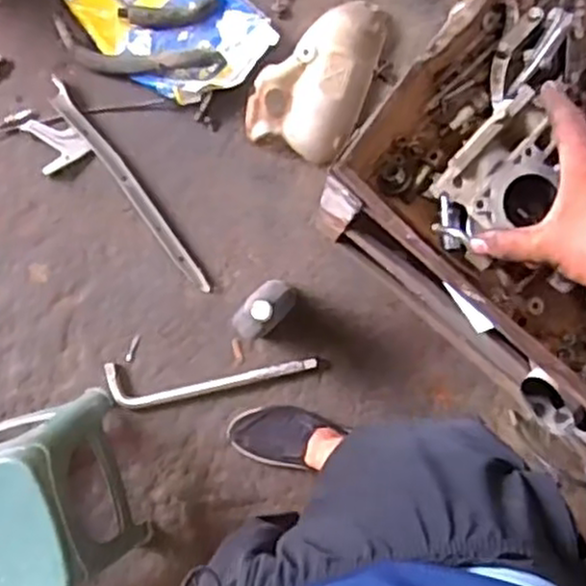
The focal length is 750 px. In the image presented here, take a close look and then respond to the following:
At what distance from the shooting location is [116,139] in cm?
138.6

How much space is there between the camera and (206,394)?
1.41 meters

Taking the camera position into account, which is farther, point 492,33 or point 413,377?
point 413,377

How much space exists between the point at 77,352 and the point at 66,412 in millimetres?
170

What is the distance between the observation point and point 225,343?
1404 millimetres

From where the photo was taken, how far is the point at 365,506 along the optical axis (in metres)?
0.57

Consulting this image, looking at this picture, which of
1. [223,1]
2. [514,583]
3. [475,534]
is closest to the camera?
[514,583]

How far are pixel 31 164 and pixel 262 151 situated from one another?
17.00 inches

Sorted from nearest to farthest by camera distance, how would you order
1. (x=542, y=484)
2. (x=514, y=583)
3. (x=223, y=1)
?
(x=514, y=583) < (x=542, y=484) < (x=223, y=1)

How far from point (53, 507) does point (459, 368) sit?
2.422 feet

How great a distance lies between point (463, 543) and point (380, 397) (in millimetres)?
910

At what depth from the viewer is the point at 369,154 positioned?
0.66 metres

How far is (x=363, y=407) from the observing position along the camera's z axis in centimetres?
139.9

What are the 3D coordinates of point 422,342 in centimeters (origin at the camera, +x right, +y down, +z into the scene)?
(24.0, 9.2, 138.0)

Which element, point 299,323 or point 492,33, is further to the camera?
point 299,323

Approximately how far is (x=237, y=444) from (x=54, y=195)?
57.7 cm

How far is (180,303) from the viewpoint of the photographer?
139.5 centimetres

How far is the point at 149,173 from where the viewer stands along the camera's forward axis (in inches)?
54.95

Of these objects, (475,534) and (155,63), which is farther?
(155,63)

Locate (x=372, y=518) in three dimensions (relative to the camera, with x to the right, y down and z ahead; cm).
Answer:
(6.0, 16.9, 55.1)

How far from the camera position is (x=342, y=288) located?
1.40 metres

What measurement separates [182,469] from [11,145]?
683 mm

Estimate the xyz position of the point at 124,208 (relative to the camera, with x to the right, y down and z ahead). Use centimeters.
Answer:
(-31.4, -15.7, 139.8)
